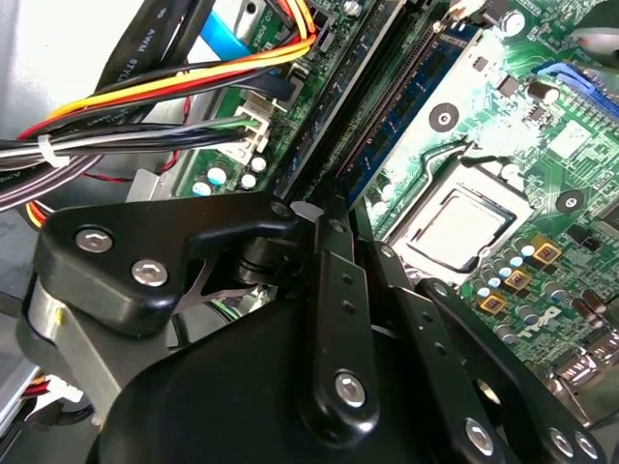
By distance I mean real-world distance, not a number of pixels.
The estimated distance from the spot at pixel (515, 165) to the spot at pixel (235, 25) is 12.5 centimetres.
Between the spot at pixel (302, 178) and the spot at pixel (85, 348), the one more in the foreground is the spot at pixel (85, 348).
When the spot at pixel (515, 165) and the spot at pixel (478, 372) are compared by camera distance, the farther is the spot at pixel (515, 165).
